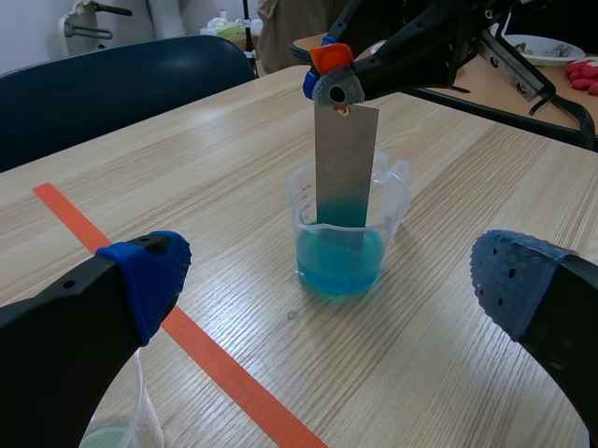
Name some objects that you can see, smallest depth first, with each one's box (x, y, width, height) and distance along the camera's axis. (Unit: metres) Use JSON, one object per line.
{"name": "clear plastic cup", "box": [79, 351, 85, 97], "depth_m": 0.235}
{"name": "orange tape strip", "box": [33, 183, 293, 265], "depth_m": 0.237}
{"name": "clear plastic cup", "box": [286, 152, 126, 142], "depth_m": 0.277}
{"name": "dark blue chair", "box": [0, 35, 255, 137], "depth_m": 0.510}
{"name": "white bowl", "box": [504, 35, 82, 31], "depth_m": 0.813}

